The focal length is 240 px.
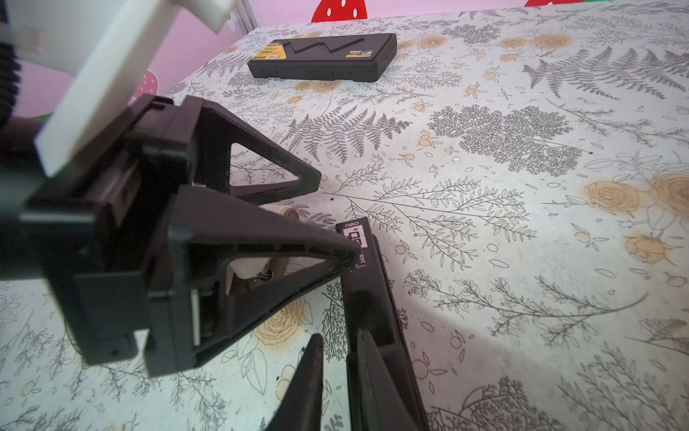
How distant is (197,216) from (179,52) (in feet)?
2.284

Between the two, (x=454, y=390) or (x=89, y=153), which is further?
(x=454, y=390)

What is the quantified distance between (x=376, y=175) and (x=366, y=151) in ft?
0.122

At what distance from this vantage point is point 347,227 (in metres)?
0.163

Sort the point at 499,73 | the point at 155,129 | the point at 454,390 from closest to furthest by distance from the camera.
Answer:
1. the point at 155,129
2. the point at 454,390
3. the point at 499,73

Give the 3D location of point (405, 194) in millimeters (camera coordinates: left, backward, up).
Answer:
(-57, -212, 12)

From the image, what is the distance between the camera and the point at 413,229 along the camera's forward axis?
7.51 inches

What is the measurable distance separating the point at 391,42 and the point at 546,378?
1.259 feet

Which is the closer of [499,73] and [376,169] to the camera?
[376,169]

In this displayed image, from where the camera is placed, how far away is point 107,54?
6.3 cm

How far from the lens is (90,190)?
0.066 m

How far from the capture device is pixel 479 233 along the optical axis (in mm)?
177

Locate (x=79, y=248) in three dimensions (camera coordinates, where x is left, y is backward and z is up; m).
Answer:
(0.066, -0.061, -0.009)

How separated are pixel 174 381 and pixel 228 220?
160 millimetres

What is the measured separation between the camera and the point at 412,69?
1.101 ft

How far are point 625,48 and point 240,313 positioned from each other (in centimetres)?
43.8

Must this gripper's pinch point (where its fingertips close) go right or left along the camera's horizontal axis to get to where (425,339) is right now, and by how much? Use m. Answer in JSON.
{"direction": "right", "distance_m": 0.052}

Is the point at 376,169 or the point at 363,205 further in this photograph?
the point at 376,169

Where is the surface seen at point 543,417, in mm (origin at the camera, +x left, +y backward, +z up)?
(-98, -116, -94)

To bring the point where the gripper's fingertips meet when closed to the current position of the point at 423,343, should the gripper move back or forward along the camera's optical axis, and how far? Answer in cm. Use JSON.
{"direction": "forward", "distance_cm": 5.0}

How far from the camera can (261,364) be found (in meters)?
0.158

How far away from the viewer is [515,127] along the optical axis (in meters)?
0.230

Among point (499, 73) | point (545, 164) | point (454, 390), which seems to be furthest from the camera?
point (499, 73)

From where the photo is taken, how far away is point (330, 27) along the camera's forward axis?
0.517 meters

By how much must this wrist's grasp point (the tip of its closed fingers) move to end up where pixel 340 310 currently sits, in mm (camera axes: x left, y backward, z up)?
(-1, -72, -15)

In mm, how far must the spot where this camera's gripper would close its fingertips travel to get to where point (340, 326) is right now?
70

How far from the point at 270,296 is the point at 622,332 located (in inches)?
7.22
